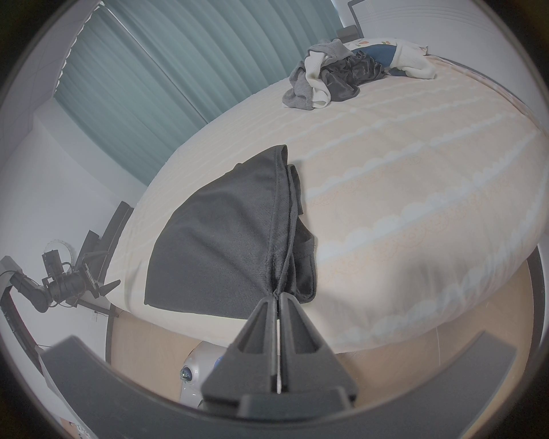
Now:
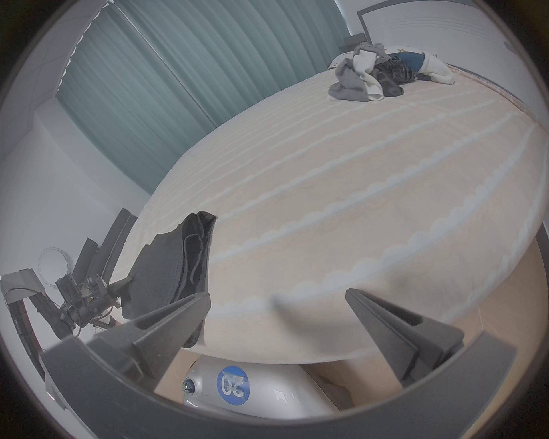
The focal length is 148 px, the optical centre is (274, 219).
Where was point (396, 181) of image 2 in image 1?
hidden
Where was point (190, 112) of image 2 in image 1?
[183, 109]
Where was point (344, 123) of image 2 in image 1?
[273, 140]
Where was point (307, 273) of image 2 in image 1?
hidden
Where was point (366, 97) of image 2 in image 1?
[310, 105]
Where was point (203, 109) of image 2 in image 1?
[194, 106]
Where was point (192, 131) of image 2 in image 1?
[185, 127]
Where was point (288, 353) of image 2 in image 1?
[176, 325]
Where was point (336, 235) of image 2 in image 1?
hidden
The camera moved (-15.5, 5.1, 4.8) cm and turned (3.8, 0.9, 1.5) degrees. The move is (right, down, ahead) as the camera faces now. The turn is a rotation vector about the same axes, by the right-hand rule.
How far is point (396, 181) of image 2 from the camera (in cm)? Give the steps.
In image 1: hidden, so can't triangulate
Estimated depth ≈ 13.8 cm
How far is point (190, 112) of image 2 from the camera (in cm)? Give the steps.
In image 1: (183, 109)
Lens distortion: too large to triangulate
Estimated depth ≈ 124.9 cm
